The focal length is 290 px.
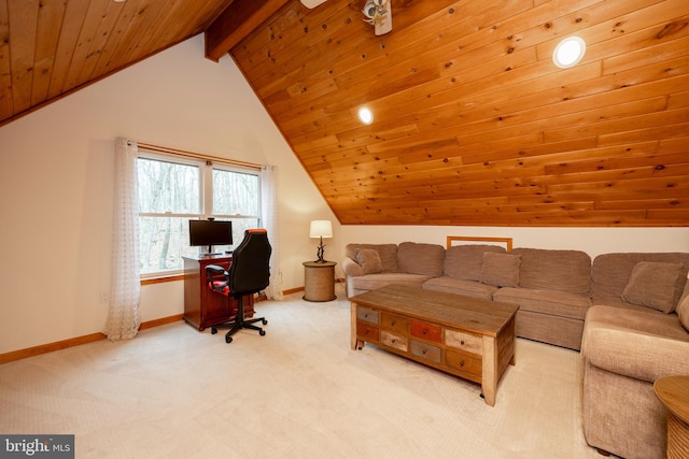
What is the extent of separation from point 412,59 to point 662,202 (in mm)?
2635

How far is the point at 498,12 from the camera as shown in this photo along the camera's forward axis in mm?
2066

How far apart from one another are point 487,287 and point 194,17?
4282 mm

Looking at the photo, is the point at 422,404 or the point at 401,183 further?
the point at 401,183

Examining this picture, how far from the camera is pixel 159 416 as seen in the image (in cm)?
175

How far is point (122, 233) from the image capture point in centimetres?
291

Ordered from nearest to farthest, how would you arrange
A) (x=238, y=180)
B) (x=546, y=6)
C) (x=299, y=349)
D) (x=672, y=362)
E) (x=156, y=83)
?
(x=672, y=362) < (x=546, y=6) < (x=299, y=349) < (x=156, y=83) < (x=238, y=180)

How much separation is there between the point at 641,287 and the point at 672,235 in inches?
31.5

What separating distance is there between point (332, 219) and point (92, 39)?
3882 millimetres

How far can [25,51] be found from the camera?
1.71 metres

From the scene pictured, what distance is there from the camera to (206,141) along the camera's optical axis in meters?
3.65

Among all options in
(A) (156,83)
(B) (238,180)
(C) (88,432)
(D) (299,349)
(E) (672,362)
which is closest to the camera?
(E) (672,362)

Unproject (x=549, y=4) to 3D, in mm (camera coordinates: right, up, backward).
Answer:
(1359, 1491, -1913)

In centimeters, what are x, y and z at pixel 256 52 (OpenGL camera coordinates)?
(-107, 216, -352)

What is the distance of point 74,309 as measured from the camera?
2768 millimetres

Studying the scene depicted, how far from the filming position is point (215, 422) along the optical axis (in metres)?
1.69

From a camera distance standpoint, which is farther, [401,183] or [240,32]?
[401,183]

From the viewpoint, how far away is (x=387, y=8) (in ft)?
7.47

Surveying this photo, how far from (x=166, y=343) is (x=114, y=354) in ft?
1.30

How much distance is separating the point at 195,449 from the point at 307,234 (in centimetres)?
361

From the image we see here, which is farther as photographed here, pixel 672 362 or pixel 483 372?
pixel 483 372

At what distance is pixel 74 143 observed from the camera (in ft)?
9.00

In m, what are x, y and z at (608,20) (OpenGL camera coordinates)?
(1.69, 1.33, -1.84)
